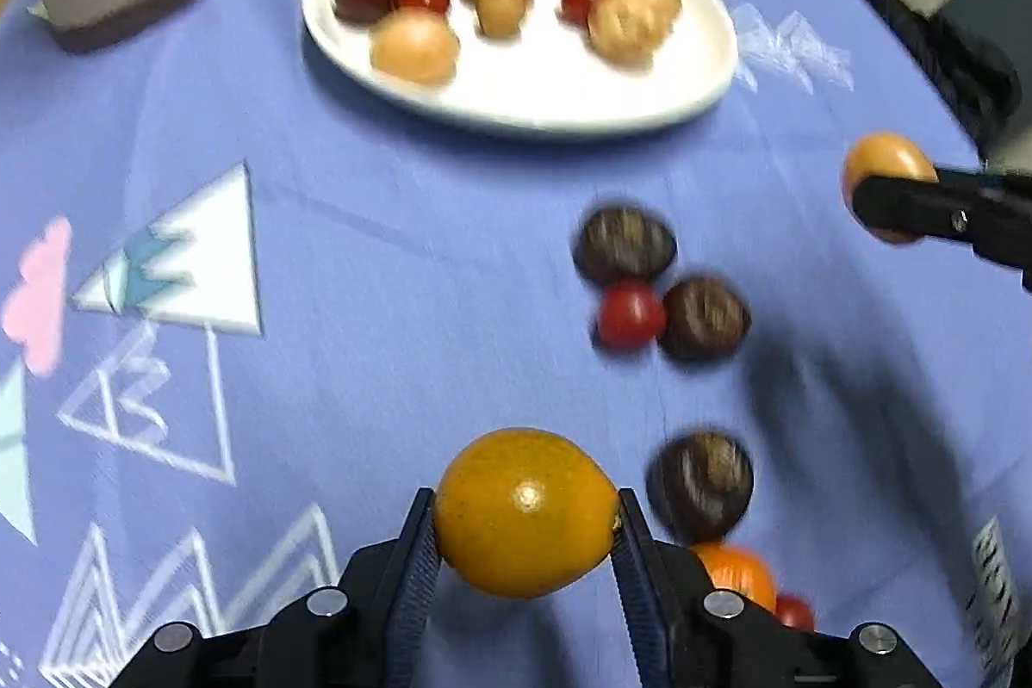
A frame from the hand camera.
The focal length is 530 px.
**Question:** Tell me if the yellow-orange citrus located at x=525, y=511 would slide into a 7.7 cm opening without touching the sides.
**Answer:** Yes.

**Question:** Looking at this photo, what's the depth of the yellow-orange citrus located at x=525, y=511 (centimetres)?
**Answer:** Its depth is about 9.5 cm.

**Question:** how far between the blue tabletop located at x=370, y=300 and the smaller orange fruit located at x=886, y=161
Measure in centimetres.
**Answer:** Approximately 20.2 cm.

